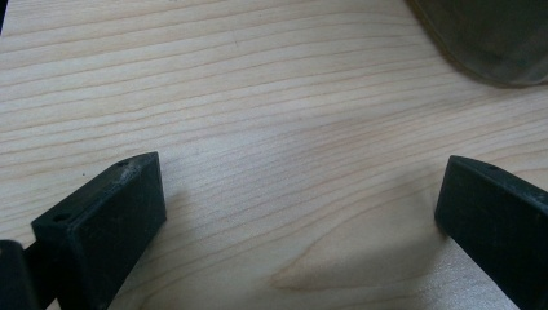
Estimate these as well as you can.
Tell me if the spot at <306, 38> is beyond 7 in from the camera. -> No.
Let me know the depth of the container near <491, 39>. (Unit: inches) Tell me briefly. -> About 4.7 in from the camera.
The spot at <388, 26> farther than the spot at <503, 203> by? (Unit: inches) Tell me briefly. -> Something like 2.9 in.
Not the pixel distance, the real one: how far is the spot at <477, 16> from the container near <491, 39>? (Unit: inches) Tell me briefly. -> About 0.5 in apart.
